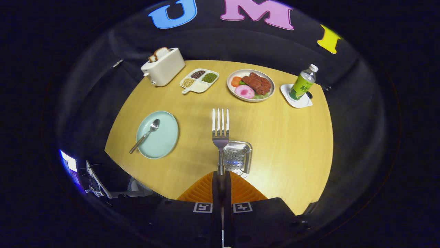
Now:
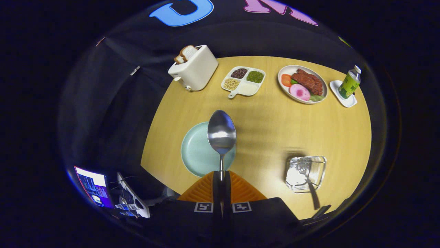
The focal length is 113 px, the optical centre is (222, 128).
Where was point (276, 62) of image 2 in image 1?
[234, 67]
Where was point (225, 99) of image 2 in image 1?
[180, 94]
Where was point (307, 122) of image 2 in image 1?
[246, 117]
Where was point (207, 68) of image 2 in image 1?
[173, 67]
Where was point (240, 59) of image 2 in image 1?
[204, 62]
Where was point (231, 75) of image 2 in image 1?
[191, 76]
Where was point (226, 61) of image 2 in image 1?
[192, 63]
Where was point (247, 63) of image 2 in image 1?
[209, 66]
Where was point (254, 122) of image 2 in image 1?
[197, 114]
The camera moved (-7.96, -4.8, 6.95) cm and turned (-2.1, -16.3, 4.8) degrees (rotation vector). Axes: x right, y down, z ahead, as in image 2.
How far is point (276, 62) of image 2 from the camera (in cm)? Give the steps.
In image 1: (234, 67)
Lens distortion: too large to triangulate
Depth ≈ 39.2 cm
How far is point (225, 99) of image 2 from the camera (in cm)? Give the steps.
In image 1: (180, 94)
Lens distortion: too large to triangulate
Depth ≈ 42.1 cm
